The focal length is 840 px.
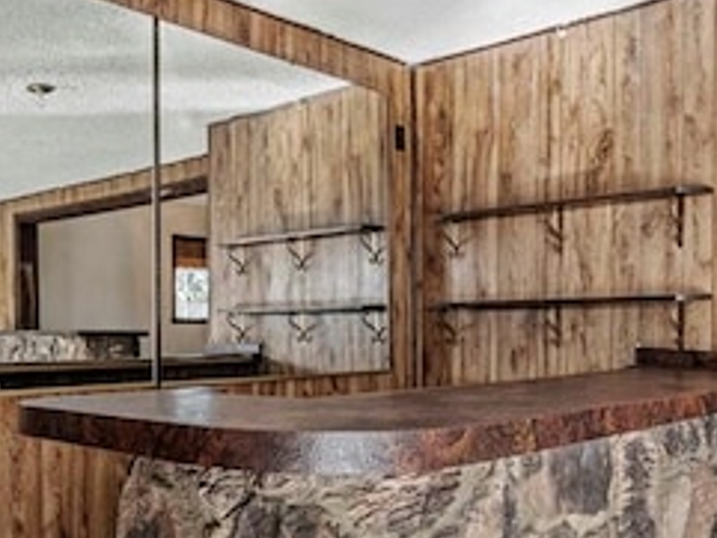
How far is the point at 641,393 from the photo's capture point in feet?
6.87

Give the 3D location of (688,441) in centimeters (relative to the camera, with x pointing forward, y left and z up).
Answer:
(268, -102, -55)

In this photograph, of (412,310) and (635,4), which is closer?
(635,4)

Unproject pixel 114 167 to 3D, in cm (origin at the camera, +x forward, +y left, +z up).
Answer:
(299, 88, 35)

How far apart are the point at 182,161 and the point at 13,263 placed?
830mm

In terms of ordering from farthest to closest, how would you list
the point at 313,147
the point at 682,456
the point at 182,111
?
the point at 313,147, the point at 182,111, the point at 682,456

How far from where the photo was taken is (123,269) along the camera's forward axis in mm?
2974

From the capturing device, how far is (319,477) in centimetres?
136

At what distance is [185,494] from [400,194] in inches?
101

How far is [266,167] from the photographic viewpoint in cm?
358

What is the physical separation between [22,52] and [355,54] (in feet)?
5.27

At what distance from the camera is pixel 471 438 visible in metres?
1.40

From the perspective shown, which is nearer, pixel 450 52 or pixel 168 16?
pixel 168 16

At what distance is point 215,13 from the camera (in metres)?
3.23

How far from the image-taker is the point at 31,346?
103 inches

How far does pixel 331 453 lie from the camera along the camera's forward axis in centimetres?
126

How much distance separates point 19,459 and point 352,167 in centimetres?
200

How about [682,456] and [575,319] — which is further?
[575,319]

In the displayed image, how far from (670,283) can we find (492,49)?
131 centimetres

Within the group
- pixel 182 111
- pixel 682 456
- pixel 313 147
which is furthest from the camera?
pixel 313 147

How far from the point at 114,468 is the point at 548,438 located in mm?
1652

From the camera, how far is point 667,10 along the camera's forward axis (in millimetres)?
3312

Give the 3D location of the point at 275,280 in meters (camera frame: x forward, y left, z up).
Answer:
(3.63, 0.37, -0.06)
